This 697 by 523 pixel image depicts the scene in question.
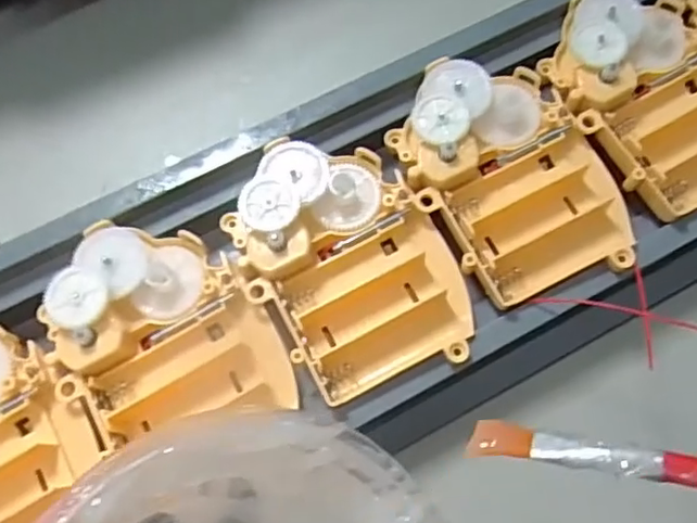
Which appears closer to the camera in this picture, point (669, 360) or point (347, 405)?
point (347, 405)

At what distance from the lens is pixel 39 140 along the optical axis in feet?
0.986

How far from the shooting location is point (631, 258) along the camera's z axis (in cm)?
24.4

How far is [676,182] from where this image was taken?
25.6 centimetres

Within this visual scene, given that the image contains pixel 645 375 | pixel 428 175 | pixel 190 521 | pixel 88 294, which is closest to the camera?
pixel 190 521

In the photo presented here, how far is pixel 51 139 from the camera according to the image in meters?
0.302

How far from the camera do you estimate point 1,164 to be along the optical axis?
0.295 metres

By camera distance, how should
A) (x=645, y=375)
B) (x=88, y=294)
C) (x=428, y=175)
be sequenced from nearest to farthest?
(x=88, y=294) → (x=428, y=175) → (x=645, y=375)

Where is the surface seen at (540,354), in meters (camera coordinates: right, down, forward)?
(0.080, 0.039, 0.273)

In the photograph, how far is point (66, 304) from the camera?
227 mm

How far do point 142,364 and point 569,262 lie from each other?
164 millimetres

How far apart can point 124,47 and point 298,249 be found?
157 mm

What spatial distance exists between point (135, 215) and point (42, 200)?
2.70 inches

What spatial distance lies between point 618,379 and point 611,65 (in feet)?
0.426

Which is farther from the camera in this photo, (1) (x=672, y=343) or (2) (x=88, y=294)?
(1) (x=672, y=343)

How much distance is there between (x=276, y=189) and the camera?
242 millimetres

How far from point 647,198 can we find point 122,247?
0.666ft

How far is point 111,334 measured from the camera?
231 millimetres

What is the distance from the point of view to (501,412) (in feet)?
0.915

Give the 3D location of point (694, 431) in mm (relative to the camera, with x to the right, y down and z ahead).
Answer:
(143, 70, 272)

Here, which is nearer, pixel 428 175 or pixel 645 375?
pixel 428 175

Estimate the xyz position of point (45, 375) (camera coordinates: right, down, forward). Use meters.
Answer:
(-0.107, 0.040, 0.232)

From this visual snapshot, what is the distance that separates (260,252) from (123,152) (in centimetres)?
11.2
